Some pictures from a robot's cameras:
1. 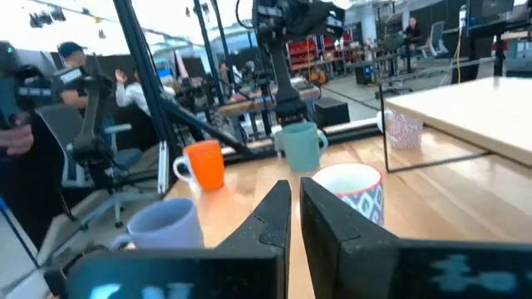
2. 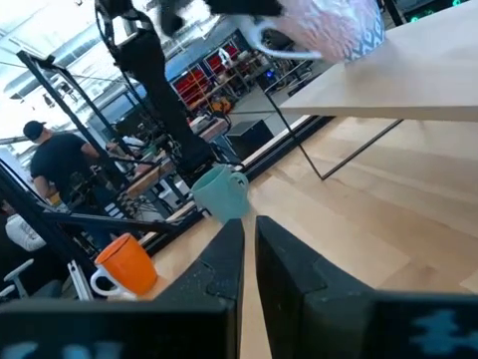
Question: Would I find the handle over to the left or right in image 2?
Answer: left

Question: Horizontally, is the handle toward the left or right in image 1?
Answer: left

